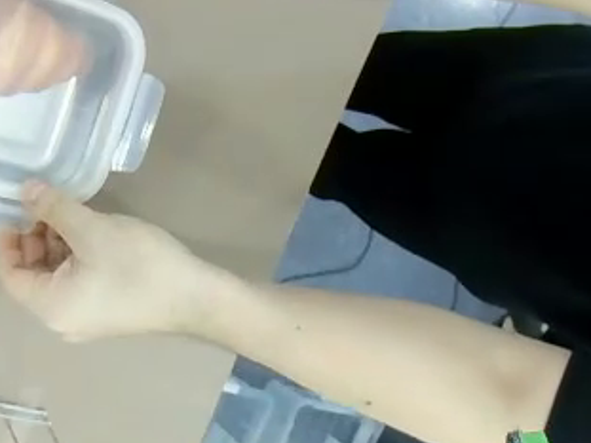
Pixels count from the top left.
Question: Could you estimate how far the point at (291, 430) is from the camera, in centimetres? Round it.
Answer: Roughly 189 cm from the viewpoint.

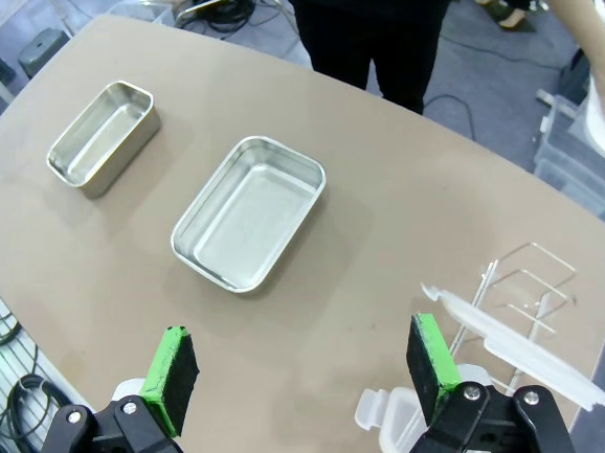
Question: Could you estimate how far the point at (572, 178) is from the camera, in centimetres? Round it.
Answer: Roughly 136 cm from the viewpoint.

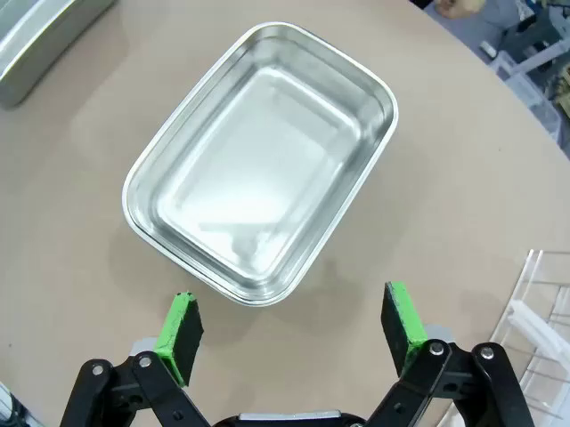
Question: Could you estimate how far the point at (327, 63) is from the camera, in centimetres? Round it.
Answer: Roughly 23 cm from the viewpoint.

